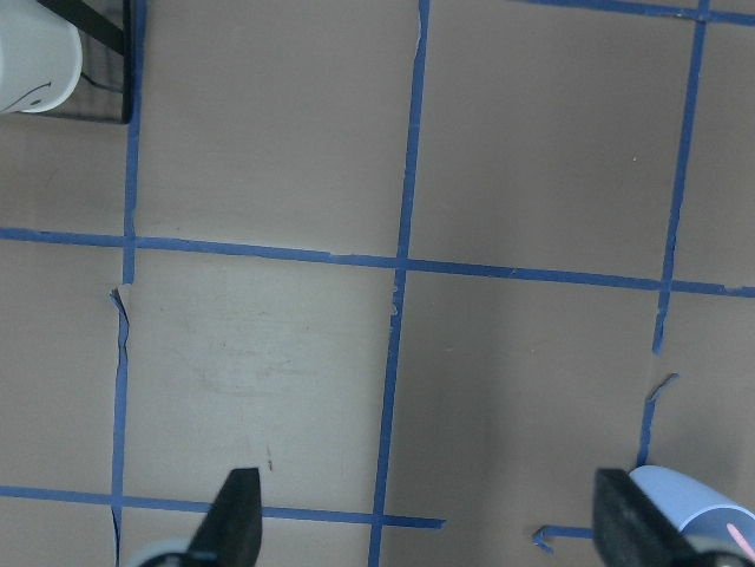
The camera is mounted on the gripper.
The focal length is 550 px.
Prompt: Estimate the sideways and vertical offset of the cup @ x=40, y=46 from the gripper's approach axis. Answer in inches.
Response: 9.3 in left; 7.5 in up.

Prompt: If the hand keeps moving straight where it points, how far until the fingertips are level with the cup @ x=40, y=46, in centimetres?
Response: 21.8 cm.

